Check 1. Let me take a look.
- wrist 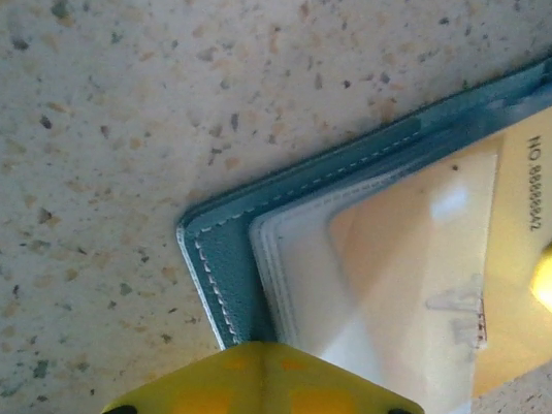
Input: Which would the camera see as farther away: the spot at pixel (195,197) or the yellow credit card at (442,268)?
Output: the yellow credit card at (442,268)
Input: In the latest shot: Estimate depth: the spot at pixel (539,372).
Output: 18.3 cm
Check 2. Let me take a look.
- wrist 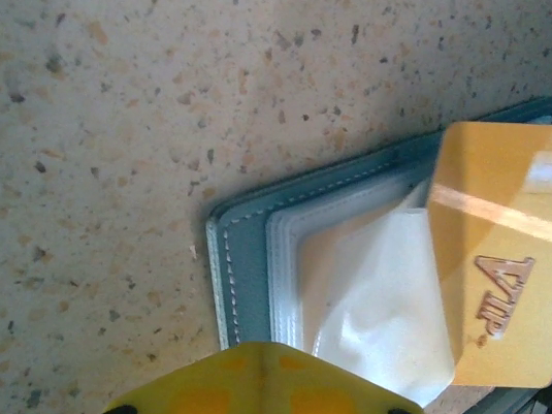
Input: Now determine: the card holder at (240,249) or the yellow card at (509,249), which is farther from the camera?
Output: the yellow card
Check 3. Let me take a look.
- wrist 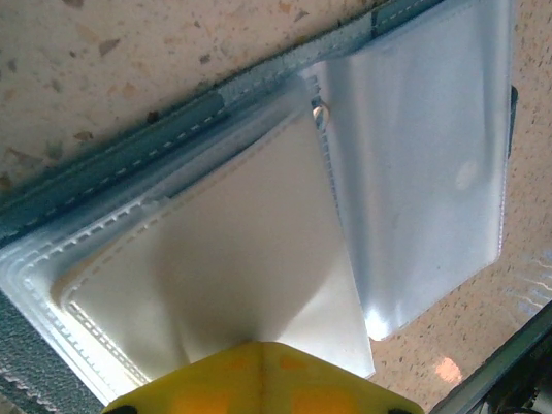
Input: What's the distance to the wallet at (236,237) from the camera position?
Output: 8.1 cm
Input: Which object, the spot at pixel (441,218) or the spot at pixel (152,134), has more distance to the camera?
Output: the spot at pixel (441,218)
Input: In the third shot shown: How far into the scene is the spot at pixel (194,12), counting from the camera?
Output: 6.9 cm
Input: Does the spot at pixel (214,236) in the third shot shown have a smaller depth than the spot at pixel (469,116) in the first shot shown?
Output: yes
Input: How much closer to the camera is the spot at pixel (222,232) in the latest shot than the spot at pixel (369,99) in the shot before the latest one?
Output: 2.7 cm
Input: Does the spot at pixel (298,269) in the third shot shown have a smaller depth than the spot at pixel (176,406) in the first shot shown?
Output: no
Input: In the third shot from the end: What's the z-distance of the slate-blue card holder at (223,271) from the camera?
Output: 8.0 cm
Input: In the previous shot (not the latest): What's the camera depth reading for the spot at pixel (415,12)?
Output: 10.6 cm
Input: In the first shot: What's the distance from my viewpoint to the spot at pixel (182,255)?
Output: 7.8 cm
